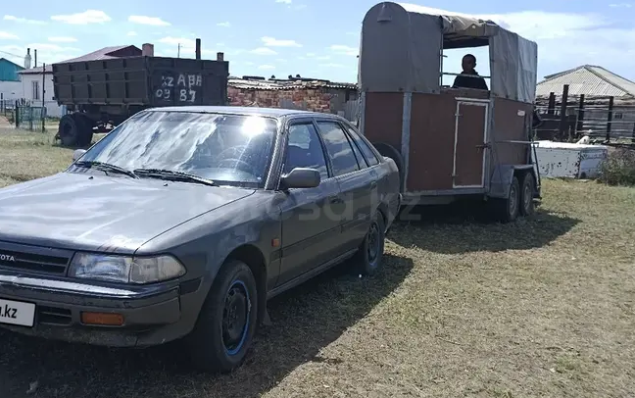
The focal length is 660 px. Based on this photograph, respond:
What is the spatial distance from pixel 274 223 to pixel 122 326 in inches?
51.3

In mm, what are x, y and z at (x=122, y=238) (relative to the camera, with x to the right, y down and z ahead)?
(-961, 196, 3240)

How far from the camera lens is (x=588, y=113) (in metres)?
29.5

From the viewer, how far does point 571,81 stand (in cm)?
4826

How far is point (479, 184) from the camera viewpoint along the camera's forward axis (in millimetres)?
9333

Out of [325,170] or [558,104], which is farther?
[558,104]

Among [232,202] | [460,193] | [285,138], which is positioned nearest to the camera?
[232,202]

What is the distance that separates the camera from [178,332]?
338 cm

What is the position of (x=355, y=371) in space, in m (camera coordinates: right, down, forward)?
(0.23, 1.04, 3.98)

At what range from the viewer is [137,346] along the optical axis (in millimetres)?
3256

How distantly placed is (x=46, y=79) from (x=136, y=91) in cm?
4037

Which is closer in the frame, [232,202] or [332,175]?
[232,202]

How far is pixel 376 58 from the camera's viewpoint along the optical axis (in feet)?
28.7

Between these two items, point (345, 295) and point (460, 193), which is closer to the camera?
point (345, 295)

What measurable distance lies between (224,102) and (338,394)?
55.4ft

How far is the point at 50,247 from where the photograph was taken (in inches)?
126

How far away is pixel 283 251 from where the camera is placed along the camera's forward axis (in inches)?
171

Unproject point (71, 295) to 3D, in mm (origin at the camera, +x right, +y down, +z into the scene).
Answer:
(-1169, 458, 3106)

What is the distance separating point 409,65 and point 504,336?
461cm

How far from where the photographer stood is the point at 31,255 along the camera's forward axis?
3.21 meters

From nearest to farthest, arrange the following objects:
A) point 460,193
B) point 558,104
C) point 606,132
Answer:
point 460,193, point 606,132, point 558,104

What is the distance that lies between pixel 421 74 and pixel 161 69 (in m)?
11.4

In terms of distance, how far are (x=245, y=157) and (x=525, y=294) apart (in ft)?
9.84
